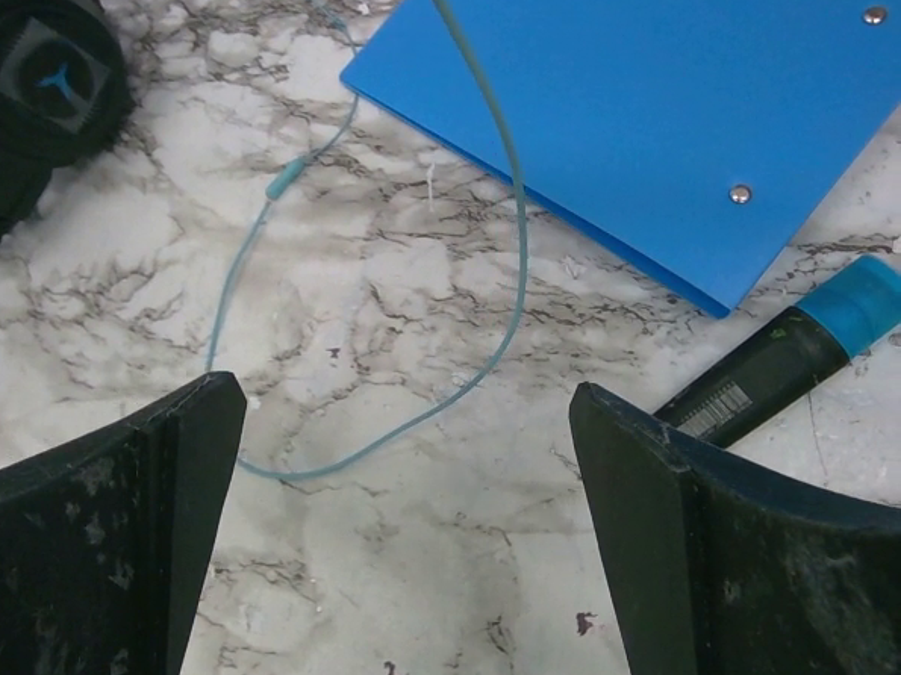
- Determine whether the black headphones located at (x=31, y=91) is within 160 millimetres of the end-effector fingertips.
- no
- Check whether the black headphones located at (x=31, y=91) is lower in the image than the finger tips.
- no
